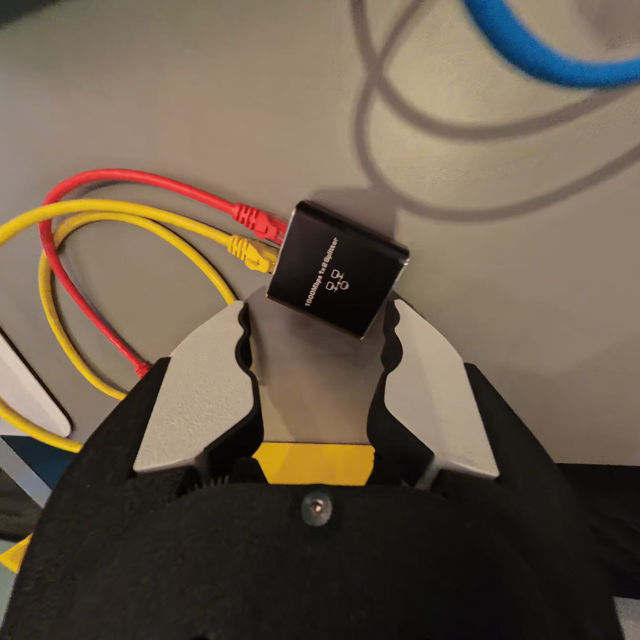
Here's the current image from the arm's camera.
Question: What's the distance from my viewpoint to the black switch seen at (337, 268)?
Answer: Approximately 0.13 m.

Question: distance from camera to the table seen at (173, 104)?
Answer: Approximately 0.13 m.

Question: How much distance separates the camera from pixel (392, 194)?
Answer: Approximately 0.13 m.

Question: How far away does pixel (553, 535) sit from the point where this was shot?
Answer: Approximately 0.05 m.

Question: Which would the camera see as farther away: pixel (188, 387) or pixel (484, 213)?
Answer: Pixel (484, 213).

